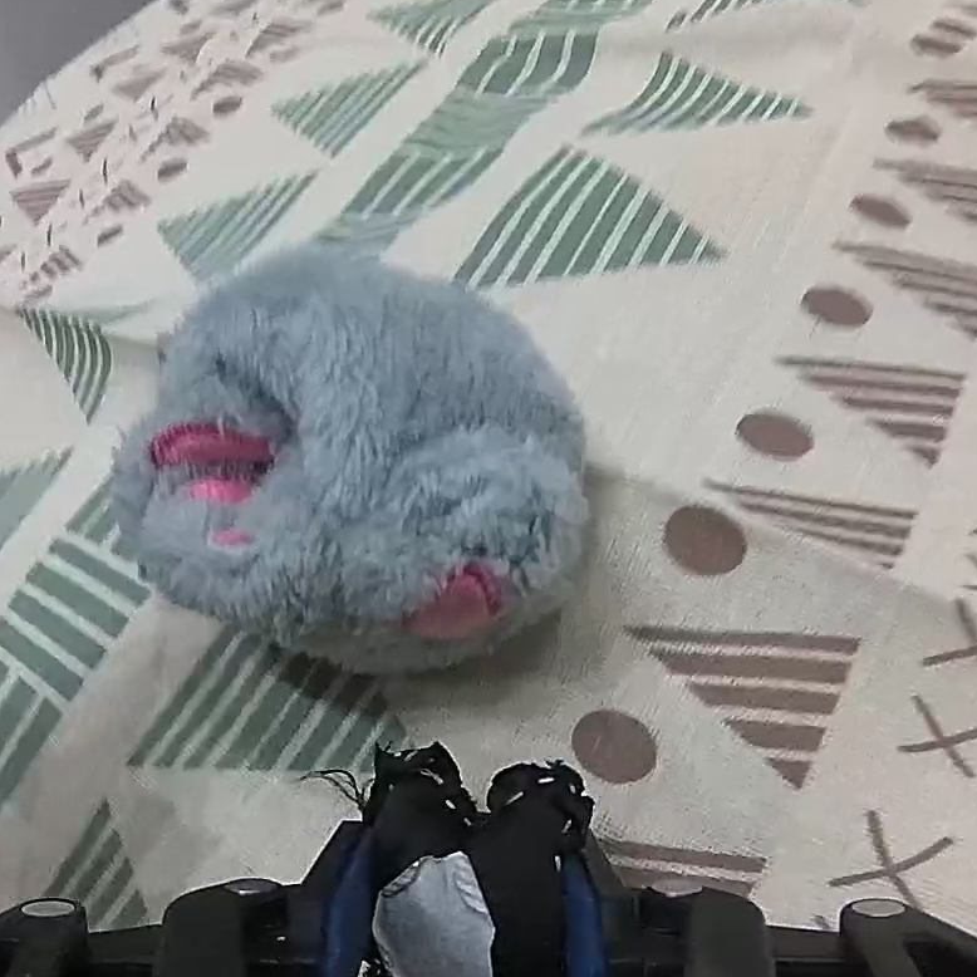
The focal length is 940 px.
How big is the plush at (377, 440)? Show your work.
Actual span ≈ 7.8 cm
Endpoints: (293, 647), (442, 282)
Span in pixels = √((442 - 293)² + (647 - 282)²) = 394 px
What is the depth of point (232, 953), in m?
0.080
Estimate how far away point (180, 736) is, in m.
0.222
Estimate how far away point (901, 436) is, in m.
0.202
